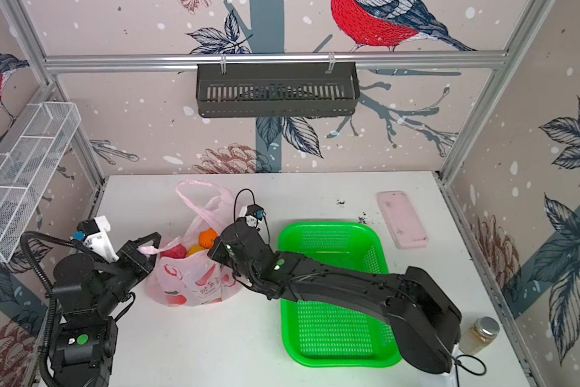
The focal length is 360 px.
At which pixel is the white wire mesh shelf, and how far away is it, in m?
(7, 194), 0.779 m
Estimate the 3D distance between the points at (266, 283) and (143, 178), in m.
0.763
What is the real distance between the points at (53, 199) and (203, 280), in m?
0.535
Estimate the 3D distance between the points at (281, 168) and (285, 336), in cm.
63.6
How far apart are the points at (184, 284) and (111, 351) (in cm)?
29.2
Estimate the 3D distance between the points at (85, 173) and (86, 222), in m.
0.664
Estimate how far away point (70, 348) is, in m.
0.521
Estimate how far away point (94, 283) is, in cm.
54.8
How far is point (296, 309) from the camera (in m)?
0.932
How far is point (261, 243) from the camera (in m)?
0.673
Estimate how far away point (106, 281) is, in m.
0.604
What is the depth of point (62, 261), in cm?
55.1
